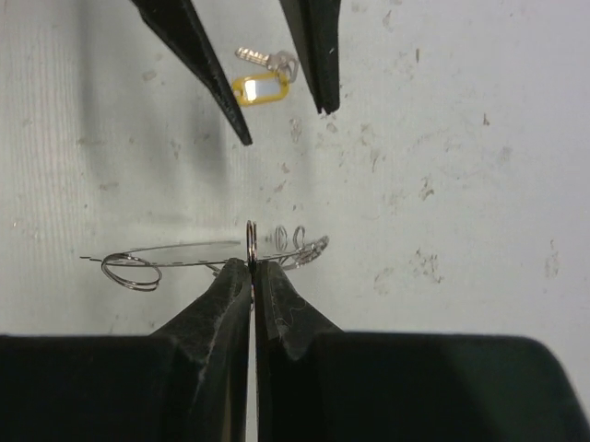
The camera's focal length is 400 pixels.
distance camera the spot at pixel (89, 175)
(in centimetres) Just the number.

28.1

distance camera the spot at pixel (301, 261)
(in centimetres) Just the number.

33.3

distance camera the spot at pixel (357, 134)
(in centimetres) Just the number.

35.3

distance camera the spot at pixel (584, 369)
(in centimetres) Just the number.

43.2

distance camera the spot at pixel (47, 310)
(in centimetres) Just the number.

26.9

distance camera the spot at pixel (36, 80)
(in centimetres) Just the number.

27.0

